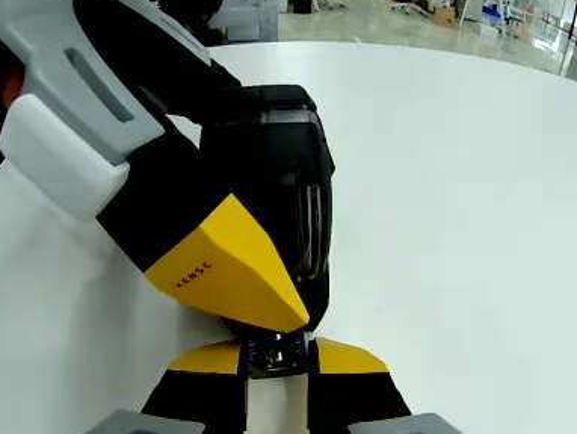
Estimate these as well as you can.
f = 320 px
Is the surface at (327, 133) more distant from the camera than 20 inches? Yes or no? No
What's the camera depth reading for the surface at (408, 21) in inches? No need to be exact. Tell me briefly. About 123 inches.
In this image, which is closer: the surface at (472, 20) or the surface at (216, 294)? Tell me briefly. The surface at (216, 294).
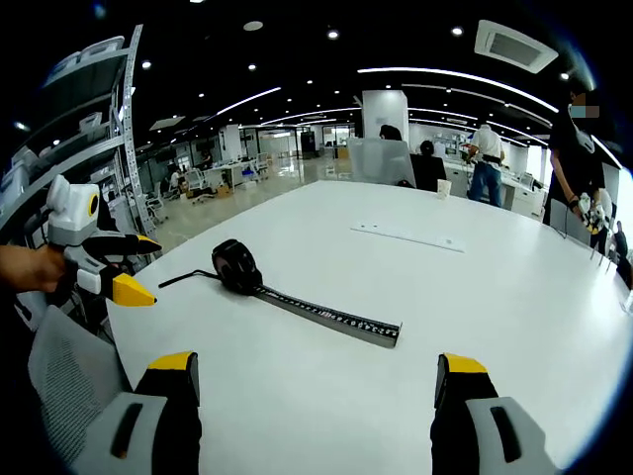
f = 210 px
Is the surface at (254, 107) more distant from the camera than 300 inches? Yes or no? No
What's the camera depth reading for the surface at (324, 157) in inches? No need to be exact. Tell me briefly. About 198 inches.
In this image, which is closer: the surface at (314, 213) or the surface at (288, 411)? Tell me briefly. The surface at (288, 411).
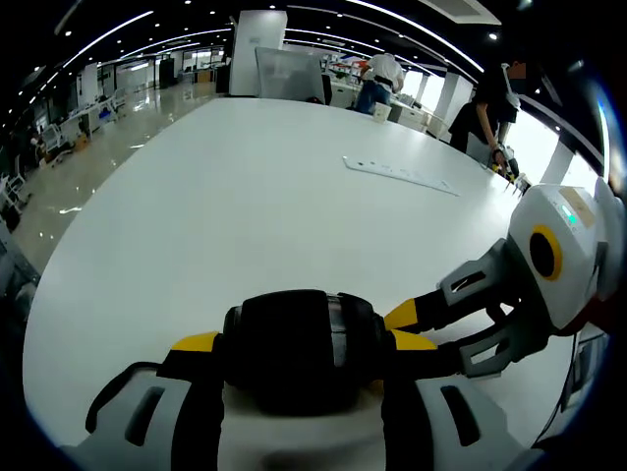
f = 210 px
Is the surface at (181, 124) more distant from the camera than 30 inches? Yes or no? No
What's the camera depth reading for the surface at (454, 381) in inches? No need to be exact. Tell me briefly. About 2 inches.
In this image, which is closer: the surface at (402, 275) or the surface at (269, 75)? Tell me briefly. The surface at (402, 275).
